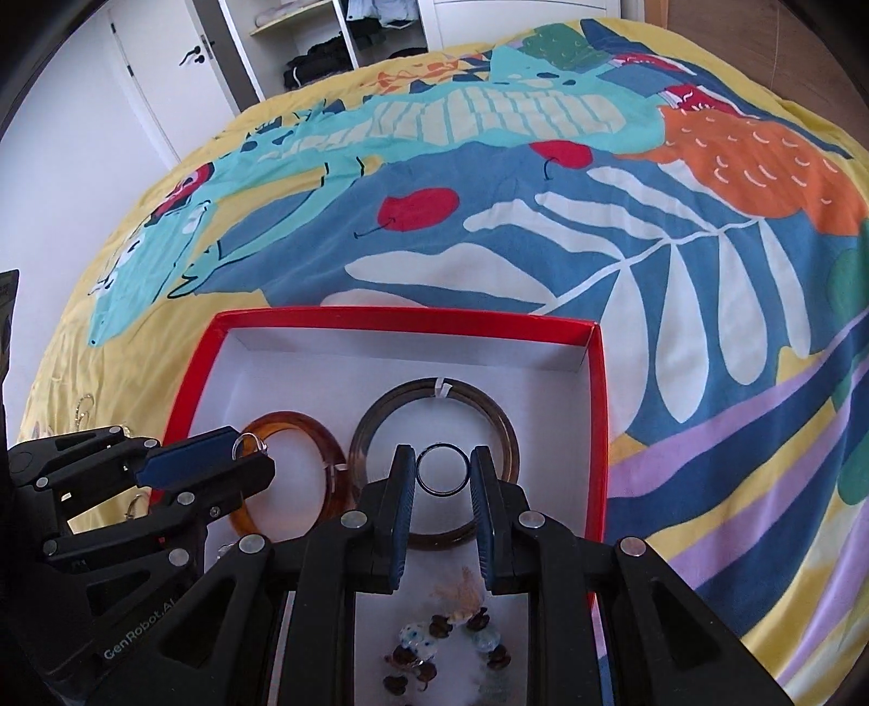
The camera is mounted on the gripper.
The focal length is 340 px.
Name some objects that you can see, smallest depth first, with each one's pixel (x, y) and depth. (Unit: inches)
beaded bracelet: [416, 650], 4.0 in
dark brown bangle: [338, 498], 5.5 in
dark brown bangle: [400, 396], 6.0 in
red and white box: [329, 365], 6.8 in

